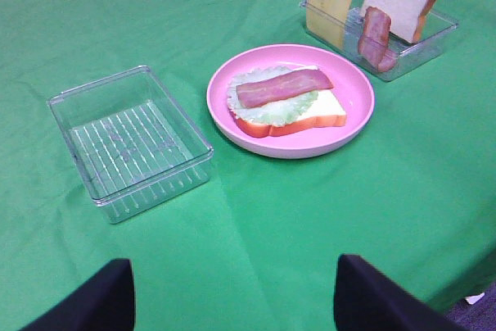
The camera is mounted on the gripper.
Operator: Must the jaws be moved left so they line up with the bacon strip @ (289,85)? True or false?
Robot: false
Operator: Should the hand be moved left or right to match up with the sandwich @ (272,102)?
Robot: right
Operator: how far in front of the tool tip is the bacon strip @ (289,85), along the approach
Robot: 0.427 m
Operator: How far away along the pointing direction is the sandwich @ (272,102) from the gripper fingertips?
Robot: 0.407 m
